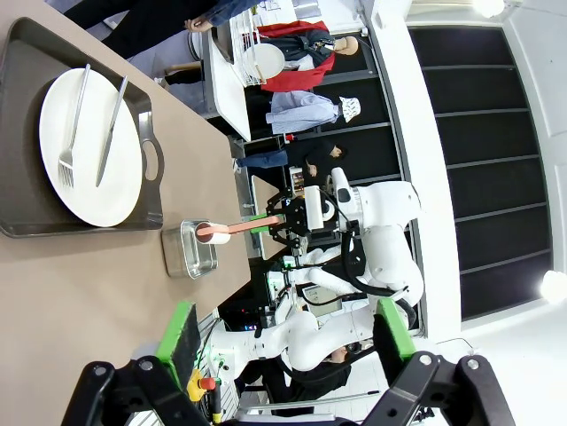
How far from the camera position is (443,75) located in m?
4.46

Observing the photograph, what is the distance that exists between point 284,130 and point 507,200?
380.8 centimetres

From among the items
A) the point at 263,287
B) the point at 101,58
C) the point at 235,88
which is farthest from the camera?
the point at 263,287

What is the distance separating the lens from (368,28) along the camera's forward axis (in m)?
4.63

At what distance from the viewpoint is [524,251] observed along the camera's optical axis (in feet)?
13.63

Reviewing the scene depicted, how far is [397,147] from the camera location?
183.02 inches

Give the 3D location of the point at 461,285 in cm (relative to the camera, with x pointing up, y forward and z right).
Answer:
(-102.3, 432.7, 272.2)

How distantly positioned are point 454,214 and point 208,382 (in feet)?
14.92

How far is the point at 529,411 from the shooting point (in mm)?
1927

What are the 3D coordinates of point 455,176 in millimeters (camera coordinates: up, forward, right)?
(636, 4389, 2631)

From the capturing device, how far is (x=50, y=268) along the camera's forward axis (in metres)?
0.33

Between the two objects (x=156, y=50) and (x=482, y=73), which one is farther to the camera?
(x=482, y=73)

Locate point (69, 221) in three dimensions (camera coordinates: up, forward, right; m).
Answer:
(-0.005, 0.381, -0.296)

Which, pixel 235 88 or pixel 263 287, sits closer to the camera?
pixel 235 88

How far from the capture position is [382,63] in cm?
459.4

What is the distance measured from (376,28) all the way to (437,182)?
8.881ft

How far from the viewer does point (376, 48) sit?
4.64 meters

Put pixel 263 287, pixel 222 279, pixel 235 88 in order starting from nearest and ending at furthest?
pixel 222 279
pixel 235 88
pixel 263 287

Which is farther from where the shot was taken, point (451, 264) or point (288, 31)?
point (451, 264)

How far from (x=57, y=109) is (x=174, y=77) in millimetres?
2341

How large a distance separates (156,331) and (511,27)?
658.0 cm

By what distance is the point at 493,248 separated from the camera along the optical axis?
167.59 inches

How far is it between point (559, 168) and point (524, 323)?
2.46 meters
